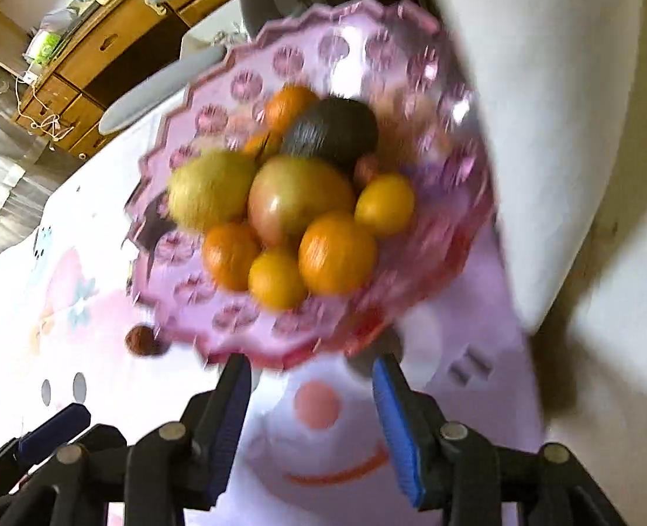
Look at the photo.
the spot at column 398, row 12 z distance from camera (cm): 21
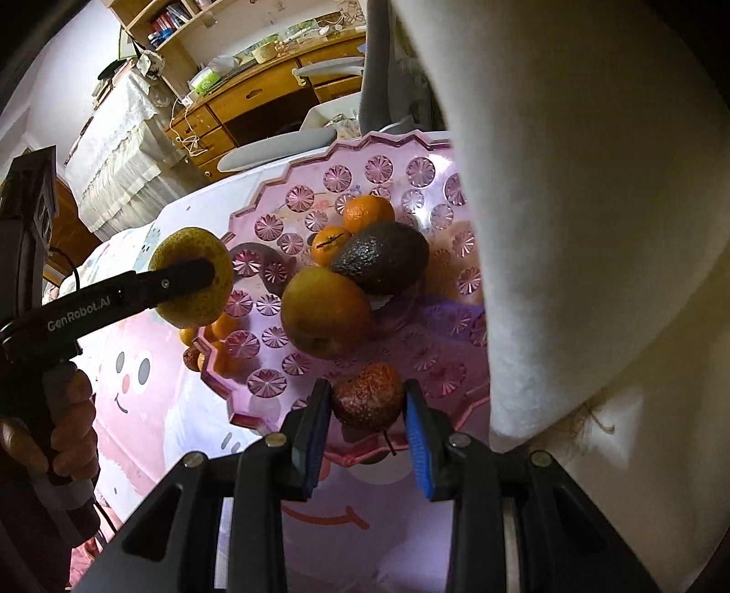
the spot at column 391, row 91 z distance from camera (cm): 38
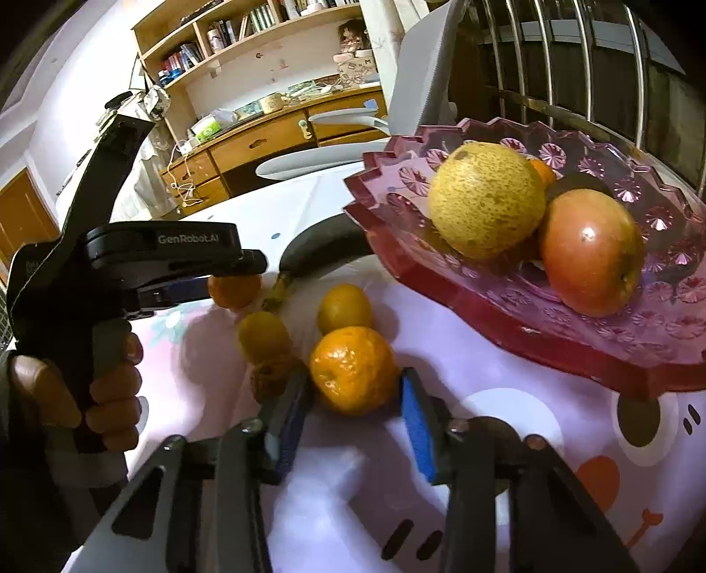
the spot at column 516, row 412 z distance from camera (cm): 11
